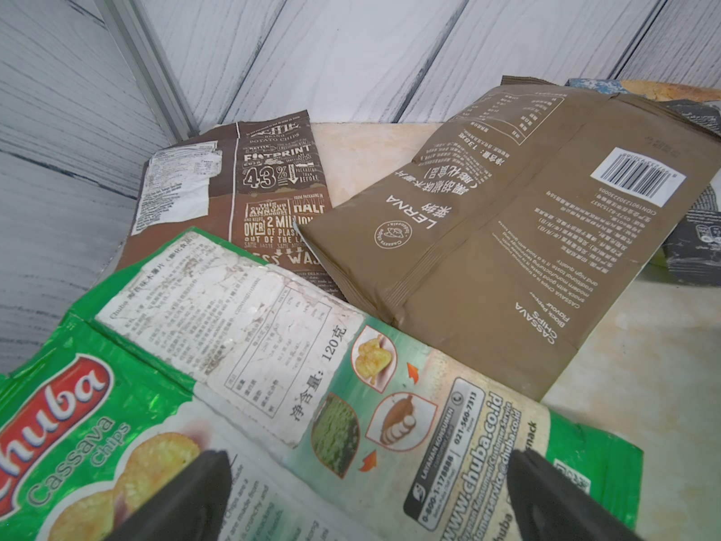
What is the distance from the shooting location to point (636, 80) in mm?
319

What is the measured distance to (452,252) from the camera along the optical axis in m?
0.186

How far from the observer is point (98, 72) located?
30.1 cm

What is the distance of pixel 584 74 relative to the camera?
0.318m

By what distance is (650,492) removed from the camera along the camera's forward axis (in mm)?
137

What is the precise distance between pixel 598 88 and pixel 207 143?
372 mm

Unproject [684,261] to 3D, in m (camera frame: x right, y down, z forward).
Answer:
(0.194, -0.005, 0.183)

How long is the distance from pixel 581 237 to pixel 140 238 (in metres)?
0.294

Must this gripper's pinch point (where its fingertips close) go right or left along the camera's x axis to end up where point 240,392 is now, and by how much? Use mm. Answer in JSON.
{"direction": "left", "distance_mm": 55}

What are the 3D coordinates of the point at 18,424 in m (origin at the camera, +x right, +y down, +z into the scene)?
(-0.151, 0.063, 0.129)

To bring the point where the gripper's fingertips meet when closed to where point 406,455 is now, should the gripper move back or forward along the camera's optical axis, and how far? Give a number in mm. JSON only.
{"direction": "forward", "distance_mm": 34}

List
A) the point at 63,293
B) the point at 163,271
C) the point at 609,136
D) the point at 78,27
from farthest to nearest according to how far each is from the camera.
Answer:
the point at 78,27 > the point at 63,293 > the point at 609,136 > the point at 163,271

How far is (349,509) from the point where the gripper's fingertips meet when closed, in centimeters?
4.5

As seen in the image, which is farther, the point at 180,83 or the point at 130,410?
the point at 180,83

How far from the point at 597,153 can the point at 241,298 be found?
25.1 cm

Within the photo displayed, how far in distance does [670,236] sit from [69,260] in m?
0.451

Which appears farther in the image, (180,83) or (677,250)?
(180,83)

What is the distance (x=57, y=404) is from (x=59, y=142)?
0.241 meters

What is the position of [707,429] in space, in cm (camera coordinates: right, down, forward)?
(17.7, 7.6, 15.2)

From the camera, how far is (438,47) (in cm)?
31.2

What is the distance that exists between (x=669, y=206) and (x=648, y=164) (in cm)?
3.1

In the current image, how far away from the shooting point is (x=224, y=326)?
0.160 metres

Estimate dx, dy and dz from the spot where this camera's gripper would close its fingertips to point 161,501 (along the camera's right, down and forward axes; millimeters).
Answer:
(-44, -6, -27)

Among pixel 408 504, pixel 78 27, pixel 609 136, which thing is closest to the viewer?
pixel 408 504

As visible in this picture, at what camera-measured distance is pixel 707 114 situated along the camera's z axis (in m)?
0.244

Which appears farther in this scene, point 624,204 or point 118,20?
point 118,20

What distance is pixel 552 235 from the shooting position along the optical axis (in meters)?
0.193
